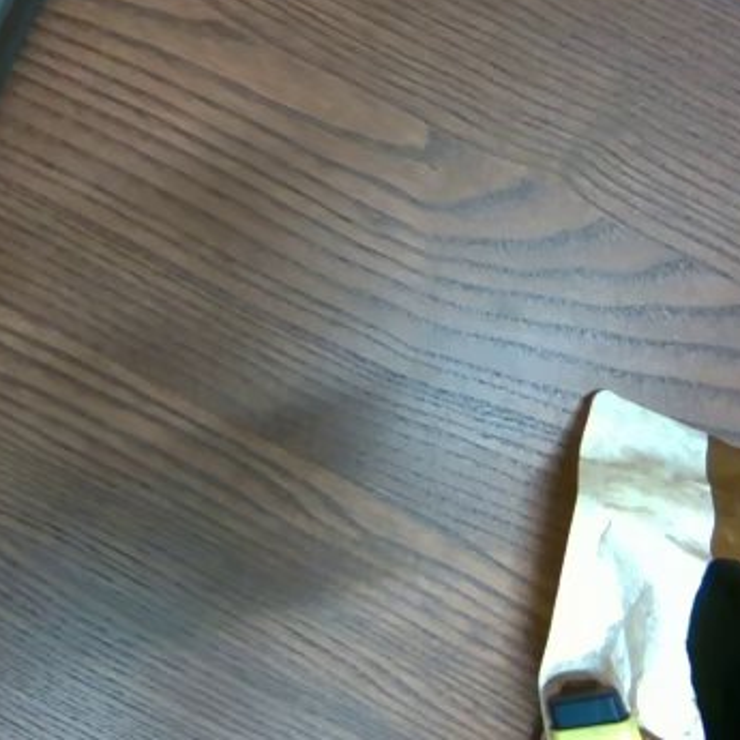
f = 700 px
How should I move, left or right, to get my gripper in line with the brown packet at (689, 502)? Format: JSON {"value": "right"}
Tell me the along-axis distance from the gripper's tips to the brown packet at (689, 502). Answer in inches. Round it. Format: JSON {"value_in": 4}
